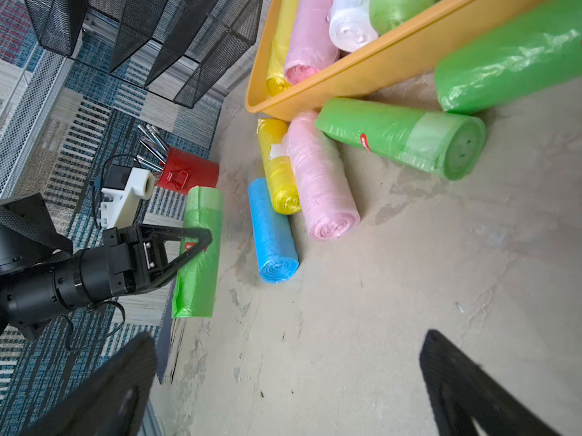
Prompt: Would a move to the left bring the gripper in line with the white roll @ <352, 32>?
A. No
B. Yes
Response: A. No

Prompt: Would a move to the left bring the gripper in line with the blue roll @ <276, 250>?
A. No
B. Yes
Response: B. Yes

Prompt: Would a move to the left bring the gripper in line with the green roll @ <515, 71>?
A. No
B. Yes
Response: A. No

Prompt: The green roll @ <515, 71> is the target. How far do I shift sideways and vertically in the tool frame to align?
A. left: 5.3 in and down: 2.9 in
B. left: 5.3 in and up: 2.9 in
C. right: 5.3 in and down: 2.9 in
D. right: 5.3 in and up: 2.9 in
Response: D. right: 5.3 in and up: 2.9 in

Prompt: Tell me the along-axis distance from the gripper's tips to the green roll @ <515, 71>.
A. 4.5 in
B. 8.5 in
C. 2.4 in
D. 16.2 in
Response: A. 4.5 in

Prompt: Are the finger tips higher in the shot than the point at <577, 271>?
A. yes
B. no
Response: B. no

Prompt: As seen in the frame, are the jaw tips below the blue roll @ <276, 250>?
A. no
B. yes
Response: B. yes

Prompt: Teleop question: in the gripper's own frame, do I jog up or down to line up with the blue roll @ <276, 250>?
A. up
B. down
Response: B. down

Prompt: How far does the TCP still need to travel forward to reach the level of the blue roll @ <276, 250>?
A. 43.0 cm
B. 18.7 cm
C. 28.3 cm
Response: B. 18.7 cm

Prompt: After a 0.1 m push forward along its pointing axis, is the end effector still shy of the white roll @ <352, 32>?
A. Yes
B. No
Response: A. Yes

